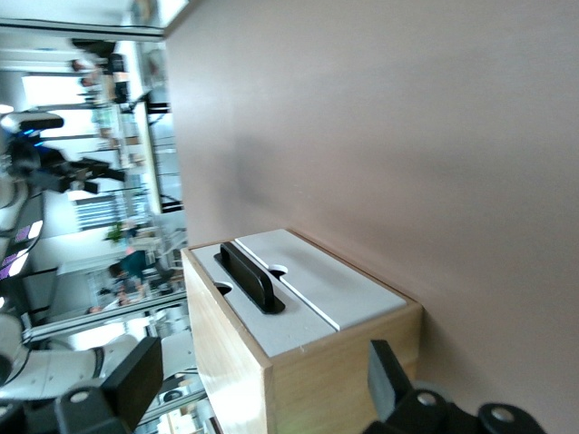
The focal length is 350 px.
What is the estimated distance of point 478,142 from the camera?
311 mm

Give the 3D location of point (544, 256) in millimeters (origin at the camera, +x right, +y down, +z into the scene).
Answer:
(205, 32, 278)

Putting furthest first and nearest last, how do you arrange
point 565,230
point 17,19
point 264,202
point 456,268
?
point 17,19
point 264,202
point 456,268
point 565,230

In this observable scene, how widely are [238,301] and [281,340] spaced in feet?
0.314

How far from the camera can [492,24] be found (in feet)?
0.930

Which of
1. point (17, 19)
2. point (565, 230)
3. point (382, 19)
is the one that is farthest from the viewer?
point (17, 19)

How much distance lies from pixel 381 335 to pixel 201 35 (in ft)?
3.068

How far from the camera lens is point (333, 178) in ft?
1.724

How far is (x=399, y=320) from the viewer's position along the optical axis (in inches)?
15.44

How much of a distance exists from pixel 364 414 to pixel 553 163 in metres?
0.324

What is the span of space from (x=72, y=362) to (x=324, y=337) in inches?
38.39

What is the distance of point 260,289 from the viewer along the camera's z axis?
16.23 inches

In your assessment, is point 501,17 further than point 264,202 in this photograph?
No

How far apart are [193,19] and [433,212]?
0.955 meters

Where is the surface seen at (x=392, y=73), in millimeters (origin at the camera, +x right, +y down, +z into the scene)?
(114, -158, 387)

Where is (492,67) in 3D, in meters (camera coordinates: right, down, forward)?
(0.169, -0.124, 0.289)

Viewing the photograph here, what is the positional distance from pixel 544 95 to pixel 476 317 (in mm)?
208

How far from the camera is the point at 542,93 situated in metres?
0.260

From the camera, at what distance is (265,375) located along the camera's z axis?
1.041 ft

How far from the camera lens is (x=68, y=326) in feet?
4.964

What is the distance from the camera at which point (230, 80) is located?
827mm

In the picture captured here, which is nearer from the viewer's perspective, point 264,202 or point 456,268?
point 456,268

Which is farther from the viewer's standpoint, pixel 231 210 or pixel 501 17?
pixel 231 210
